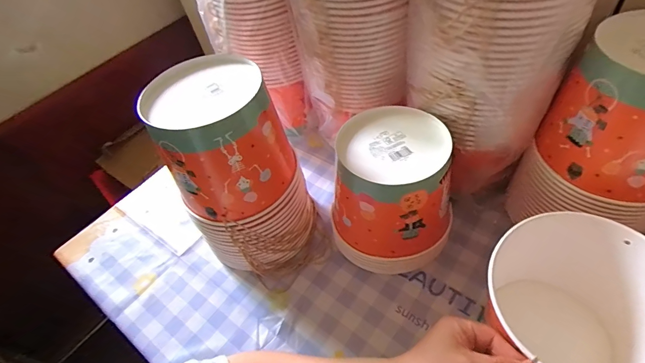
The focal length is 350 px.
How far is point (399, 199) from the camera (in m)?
0.398
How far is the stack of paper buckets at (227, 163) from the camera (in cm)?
46.1
